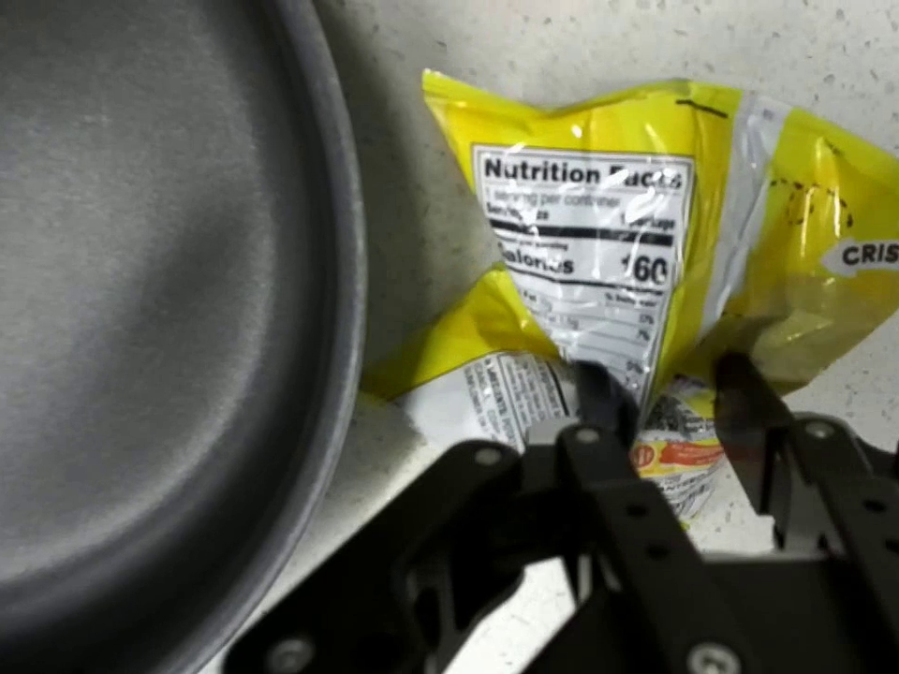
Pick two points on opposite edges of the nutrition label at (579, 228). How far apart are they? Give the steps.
True span: about 4.8 cm
Endpoints: (572, 358), (584, 152)
Apparent span = sqrt((584 - 572)^2 + (358 - 152)^2) = 206 px
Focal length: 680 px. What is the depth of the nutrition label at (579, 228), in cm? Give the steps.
Distance = focal length * true span / apparent span = 680 * 4.8 / 206 = 15.8 cm
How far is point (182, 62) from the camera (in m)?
0.18
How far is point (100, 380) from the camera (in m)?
0.20
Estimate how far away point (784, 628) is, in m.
0.08
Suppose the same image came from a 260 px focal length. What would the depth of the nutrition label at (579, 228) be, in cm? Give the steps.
Distance = focal length * true span / apparent span = 260 * 4.8 / 206 = 6.1 cm
